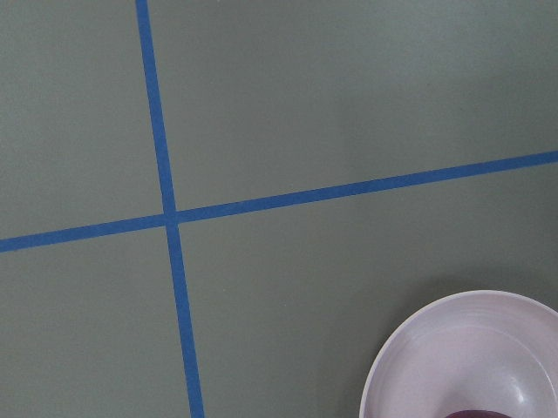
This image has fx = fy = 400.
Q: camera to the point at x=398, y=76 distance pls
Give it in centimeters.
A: 36.3 centimeters
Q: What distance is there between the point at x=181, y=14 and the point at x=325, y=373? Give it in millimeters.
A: 332 millimeters
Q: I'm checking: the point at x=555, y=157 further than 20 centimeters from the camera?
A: yes
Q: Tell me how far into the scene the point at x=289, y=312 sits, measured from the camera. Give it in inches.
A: 13.0 inches
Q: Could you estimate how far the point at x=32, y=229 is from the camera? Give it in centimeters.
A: 32.9 centimeters
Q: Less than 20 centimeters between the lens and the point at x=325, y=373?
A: no
